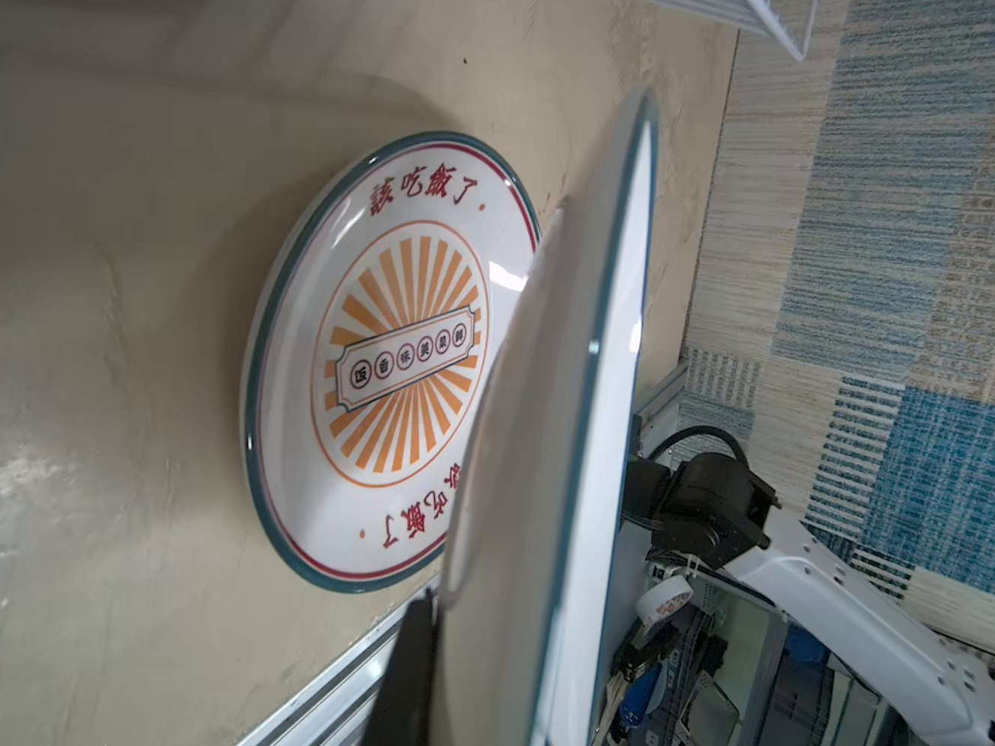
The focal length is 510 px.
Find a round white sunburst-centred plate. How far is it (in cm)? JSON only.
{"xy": [403, 264], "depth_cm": 22.8}
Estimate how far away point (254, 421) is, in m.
0.167
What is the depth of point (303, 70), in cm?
18.7
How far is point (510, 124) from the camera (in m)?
0.291
